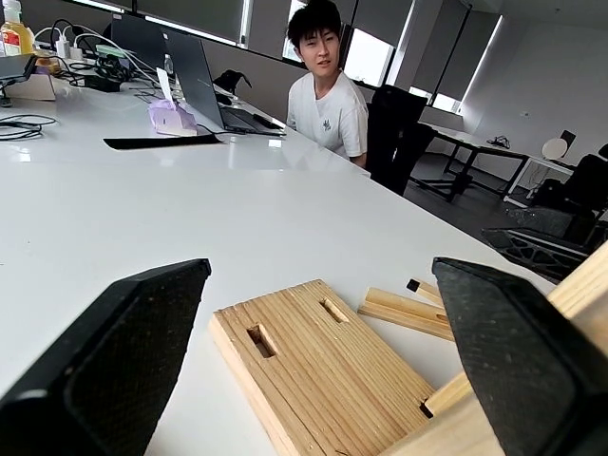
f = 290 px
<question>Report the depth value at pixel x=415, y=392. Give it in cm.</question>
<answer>23.5 cm</answer>
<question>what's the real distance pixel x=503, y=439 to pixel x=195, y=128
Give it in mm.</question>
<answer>858 mm</answer>
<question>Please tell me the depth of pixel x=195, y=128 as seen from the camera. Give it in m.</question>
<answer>0.760 m</answer>
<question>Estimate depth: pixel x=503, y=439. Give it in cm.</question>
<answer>6.4 cm</answer>
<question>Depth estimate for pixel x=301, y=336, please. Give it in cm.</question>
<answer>25.1 cm</answer>
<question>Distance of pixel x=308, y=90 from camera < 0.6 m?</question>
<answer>no</answer>
